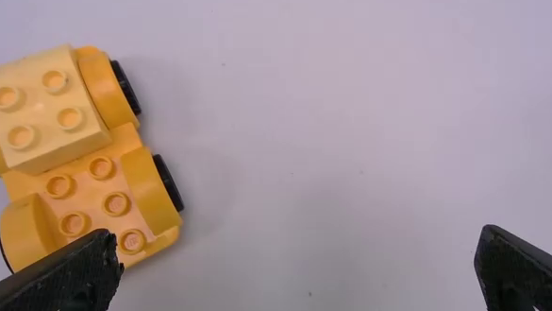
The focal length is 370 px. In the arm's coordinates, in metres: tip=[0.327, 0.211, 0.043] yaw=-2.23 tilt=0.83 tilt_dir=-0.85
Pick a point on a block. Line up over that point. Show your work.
Block: pixel (46, 122)
Spot straight below the gripper: (261, 250)
Gap right in the image ≈ -0.084 m
Gap up in the image ≈ 0.043 m
Image right, in the arm's axes = (cos(yaw), sin(yaw)) = (cos(-2.23), sin(-2.23)) = (-0.612, -0.790)
Image up, in the arm's axes = (-sin(yaw), cos(yaw)) = (0.790, -0.612)
Move = gap right × image right + gap up × image up = -0.084 × (-0.612, -0.790) + 0.043 × (0.790, -0.612) = (0.085, 0.040) m
Goal = tip + move = (0.327, 0.211) + (0.085, 0.040) = (0.412, 0.251) m
Distance to move = √(0.085² + 0.040²) = 0.094 m
Lined up before the move (within 0.02 m)? 0.094 ≥ 0.02, so no
